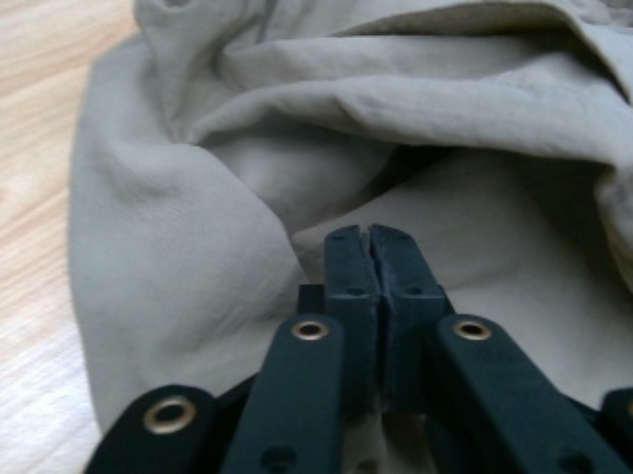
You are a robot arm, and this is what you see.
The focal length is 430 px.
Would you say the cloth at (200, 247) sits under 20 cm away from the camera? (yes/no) Yes
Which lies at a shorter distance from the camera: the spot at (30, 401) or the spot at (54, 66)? The spot at (30, 401)
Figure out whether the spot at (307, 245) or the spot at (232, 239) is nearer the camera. The spot at (232, 239)
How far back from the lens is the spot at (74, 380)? 13.6 cm
